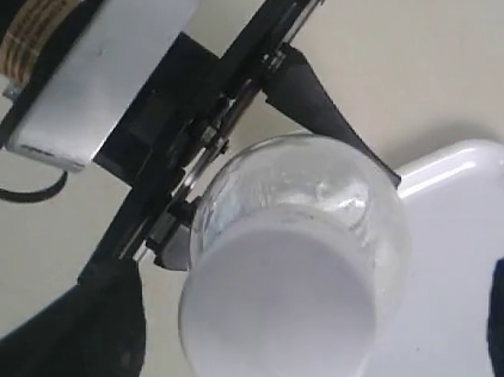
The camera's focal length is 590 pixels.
tcp to the white tray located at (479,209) along the approach axis, how far
In centimeters, please. Answer in a sentence.
Only counting the approach direction, the white tray is forward of the fingertip plane by 21.0 centimeters.

Measure the sideways offset of the white tray from the jaws. In centimeters, please. Answer in a sentence.
The lateral shift required before the jaws line up with the white tray is 9.9 centimeters to the right.

